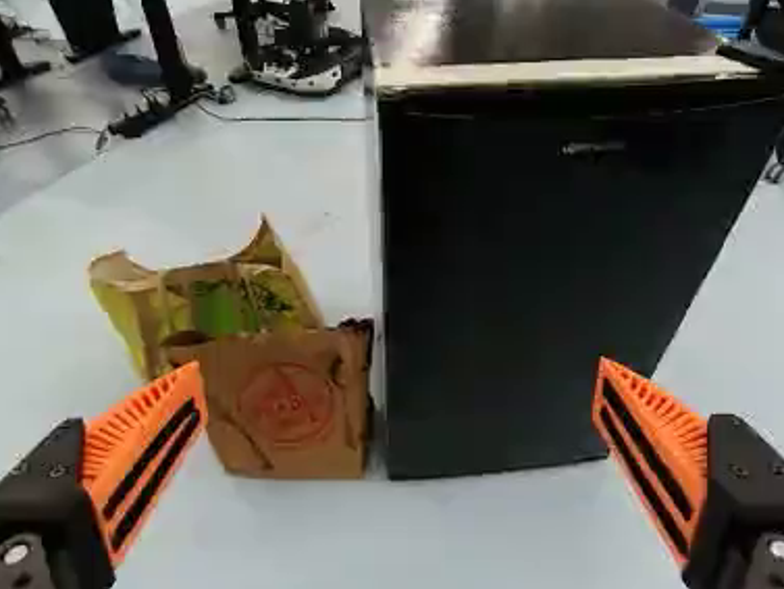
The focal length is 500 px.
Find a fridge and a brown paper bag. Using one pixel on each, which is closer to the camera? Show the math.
Fridge: pixel (562, 246), depth ≈ 62.3 cm
Brown paper bag: pixel (281, 396), depth ≈ 92.3 cm
Comparison: 62.3 < 92.3
Closer to the camera: fridge
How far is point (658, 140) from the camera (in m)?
0.54
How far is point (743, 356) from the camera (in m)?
1.22
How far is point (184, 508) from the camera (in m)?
0.95
